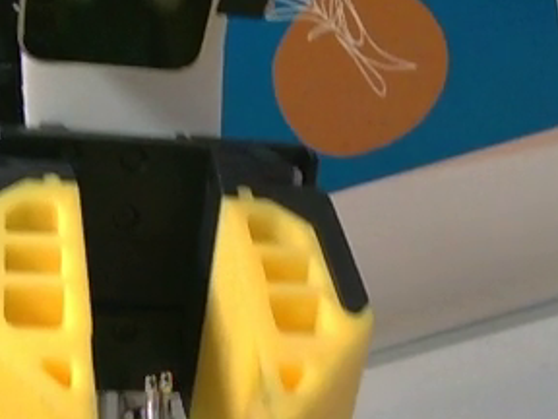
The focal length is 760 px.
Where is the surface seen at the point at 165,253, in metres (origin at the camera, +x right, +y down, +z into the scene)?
(-0.028, 0.011, 0.186)

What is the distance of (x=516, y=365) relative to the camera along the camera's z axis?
659 mm

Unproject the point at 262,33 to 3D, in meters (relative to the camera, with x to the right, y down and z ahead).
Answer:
(-0.016, -0.157, 0.683)

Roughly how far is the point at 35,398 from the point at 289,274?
6.2 cm

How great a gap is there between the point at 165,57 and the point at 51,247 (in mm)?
58

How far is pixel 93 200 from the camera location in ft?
0.575

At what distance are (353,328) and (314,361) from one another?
0.045ft

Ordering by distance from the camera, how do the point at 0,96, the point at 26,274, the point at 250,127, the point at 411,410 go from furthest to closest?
the point at 250,127 > the point at 411,410 > the point at 0,96 > the point at 26,274

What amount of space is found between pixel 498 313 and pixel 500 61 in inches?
10.22

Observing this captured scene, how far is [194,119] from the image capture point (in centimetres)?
18.8

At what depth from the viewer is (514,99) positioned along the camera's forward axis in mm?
758

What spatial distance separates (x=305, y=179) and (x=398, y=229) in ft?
1.911

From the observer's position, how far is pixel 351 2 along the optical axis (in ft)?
2.274

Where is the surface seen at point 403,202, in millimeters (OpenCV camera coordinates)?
(117, -7, 767)

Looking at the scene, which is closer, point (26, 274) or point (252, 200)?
point (26, 274)

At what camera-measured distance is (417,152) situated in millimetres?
753

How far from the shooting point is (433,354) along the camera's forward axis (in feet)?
2.283

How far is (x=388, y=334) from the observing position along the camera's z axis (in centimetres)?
81.2

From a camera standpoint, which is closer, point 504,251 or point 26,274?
point 26,274

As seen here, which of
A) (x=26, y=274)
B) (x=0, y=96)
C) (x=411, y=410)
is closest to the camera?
(x=26, y=274)

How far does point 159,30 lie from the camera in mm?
168

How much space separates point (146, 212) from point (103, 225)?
0.011 meters

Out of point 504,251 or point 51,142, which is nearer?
point 51,142
